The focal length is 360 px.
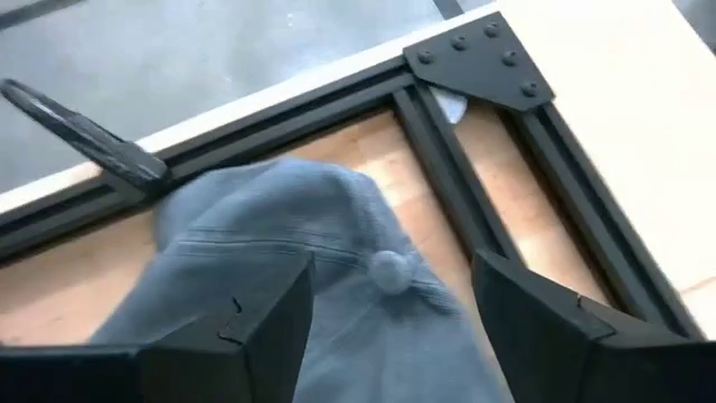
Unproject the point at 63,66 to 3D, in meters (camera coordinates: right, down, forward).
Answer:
(-0.942, -0.421, 1.117)

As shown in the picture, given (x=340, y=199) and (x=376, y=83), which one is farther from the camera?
(x=376, y=83)

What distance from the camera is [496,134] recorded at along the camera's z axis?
7.41 inches

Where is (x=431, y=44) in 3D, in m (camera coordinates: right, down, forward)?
(0.035, -0.082, 0.189)

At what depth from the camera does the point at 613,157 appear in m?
0.182

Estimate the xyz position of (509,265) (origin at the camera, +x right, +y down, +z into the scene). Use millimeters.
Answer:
(37, 16, 91)

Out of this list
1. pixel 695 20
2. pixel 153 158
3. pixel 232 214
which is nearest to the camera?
pixel 232 214

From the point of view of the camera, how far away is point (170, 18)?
1.160 metres

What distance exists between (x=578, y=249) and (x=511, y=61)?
10.0 centimetres

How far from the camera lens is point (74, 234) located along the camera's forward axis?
193 mm

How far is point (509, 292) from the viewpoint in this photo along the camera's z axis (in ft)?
0.272

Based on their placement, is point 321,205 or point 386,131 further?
point 386,131

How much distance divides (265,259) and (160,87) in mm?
1159

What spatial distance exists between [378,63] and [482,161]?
75 mm

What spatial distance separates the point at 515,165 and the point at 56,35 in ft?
5.007

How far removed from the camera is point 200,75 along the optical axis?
110.7 cm

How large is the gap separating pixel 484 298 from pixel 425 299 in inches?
2.44

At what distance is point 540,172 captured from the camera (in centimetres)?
18.4

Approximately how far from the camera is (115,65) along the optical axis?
1114 millimetres

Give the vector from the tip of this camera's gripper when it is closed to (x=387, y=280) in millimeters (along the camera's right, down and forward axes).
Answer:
(-1, 14, 40)

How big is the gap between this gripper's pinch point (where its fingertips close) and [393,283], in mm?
42

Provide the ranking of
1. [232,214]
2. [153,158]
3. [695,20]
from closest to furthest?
[232,214] < [153,158] < [695,20]

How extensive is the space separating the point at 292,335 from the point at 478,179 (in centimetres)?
12.0

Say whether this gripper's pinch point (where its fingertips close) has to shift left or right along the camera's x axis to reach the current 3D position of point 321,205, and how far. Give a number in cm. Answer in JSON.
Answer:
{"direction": "left", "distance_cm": 2.9}

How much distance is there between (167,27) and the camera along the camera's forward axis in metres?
1.152

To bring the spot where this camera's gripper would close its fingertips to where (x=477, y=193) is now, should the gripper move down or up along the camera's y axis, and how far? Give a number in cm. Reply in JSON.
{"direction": "up", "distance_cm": 2.2}

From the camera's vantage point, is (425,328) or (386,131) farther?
(386,131)
